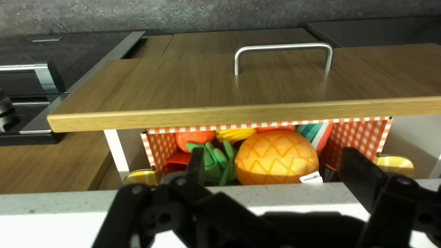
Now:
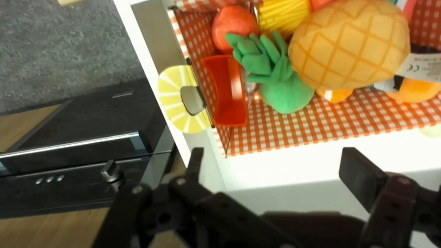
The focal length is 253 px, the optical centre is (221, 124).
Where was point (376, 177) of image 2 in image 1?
on the gripper
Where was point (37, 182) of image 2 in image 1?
out of view
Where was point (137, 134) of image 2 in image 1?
[45, 66]
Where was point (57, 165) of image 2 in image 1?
out of view
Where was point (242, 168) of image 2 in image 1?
hidden
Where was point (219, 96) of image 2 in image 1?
out of view
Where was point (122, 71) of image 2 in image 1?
[54, 18]
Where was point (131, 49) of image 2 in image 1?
out of view
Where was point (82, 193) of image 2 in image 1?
out of view
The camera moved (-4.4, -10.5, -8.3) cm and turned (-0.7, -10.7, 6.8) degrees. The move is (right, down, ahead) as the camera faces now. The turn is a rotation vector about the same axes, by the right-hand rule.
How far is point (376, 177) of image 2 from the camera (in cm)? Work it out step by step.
Same point in image 1: it moves with the camera, so can't triangulate
Estimated depth: about 12.4 cm
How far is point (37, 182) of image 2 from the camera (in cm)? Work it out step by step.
Same point in image 1: out of view, so can't triangulate
Estimated depth: about 61.8 cm
